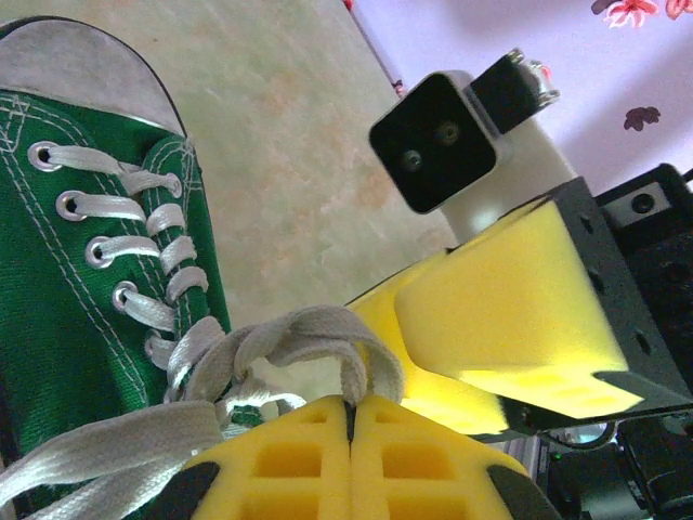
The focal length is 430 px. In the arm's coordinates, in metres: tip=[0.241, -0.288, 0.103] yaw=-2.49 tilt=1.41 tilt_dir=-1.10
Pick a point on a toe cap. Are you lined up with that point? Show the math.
Toe cap: pixel (76, 61)
Going straight down, the gripper lands at: (351, 392)
Offset right in the picture ≈ -0.094 m
Offset up in the picture ≈ 0.103 m
Picture right, in the arm's axes = (cos(yaw), sin(yaw)) = (cos(-2.49), sin(-2.49)) = (-0.795, -0.606)
Picture up, in the arm's axes = (-sin(yaw), cos(yaw)) = (0.606, -0.795)
Move = offset right × picture right + offset up × picture up = -0.094 × (-0.795, -0.606) + 0.103 × (0.606, -0.795) = (0.137, -0.025) m
New position = tip + move = (0.241, -0.288) + (0.137, -0.025) = (0.378, -0.313) m
Length of the move = √(0.137² + (-0.025)²) = 0.139 m
Lined up (within 0.02 m)? 0.139 ≥ 0.02, so no
